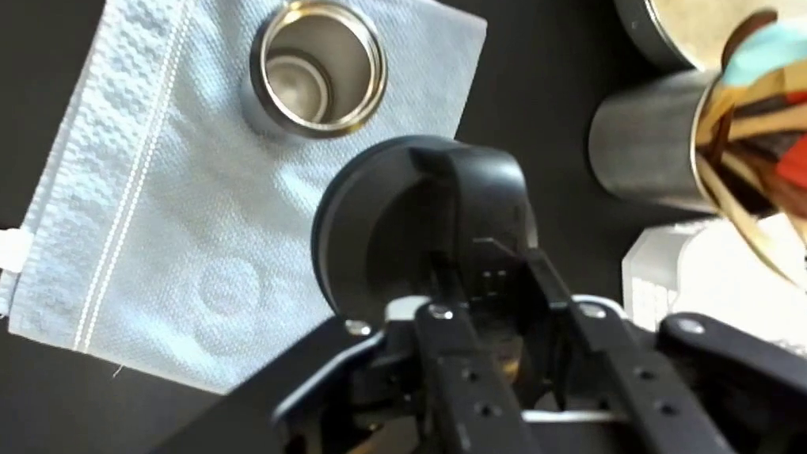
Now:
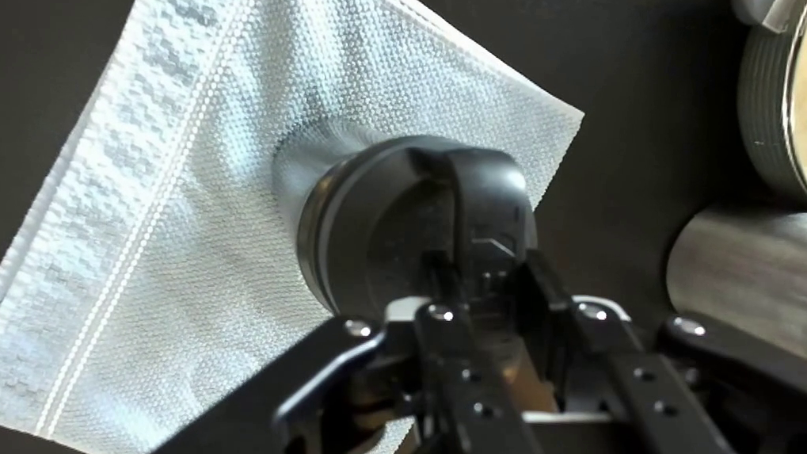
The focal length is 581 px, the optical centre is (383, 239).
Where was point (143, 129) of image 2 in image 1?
[133, 75]
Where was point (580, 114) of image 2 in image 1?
[484, 23]
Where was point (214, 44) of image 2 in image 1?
[179, 1]
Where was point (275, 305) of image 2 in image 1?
[259, 214]
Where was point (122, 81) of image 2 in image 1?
[111, 38]
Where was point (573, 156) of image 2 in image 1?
[487, 60]
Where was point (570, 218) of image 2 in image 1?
[495, 113]
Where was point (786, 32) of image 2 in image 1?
out of view
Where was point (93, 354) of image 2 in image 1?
[114, 271]
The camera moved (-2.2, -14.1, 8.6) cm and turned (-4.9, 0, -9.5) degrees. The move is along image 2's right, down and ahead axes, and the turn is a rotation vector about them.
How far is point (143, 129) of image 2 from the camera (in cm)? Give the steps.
Match in image 1: (133, 75)
Lens distortion: small
Without the rotation = (133, 75) rotated by (4.9, 0, 9.5) degrees = (161, -21)
Disparity in y = -21 - 129 = -150 px
Pixels from centre = -21 - 239 = -260 px
Depth = (focal length · move down - pixels from centre · move ahead) / disparity = (581 · (-14.1) - (-260) · 8.6) / (-150) = (-8192.1 - (-2236)) / (-150) = -5956.1 / (-150) = 39.7 cm
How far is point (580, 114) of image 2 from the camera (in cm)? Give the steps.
Match in image 1: (484, 23)
Lens distortion: small
Without the rotation = (484, 23) rotated by (4.9, 0, 9.5) degrees = (527, -15)
Disparity in y = -15 - 114 = -129 px
Pixels from centre = -15 - 239 = -254 px
Depth = (focal length · move down - pixels from centre · move ahead) / disparity = (581 · (-14.1) - (-254) · 8.6) / (-129) = (-8192.1 - (-2184.4)) / (-129) = -6007.7 / (-129) = 46.6 cm
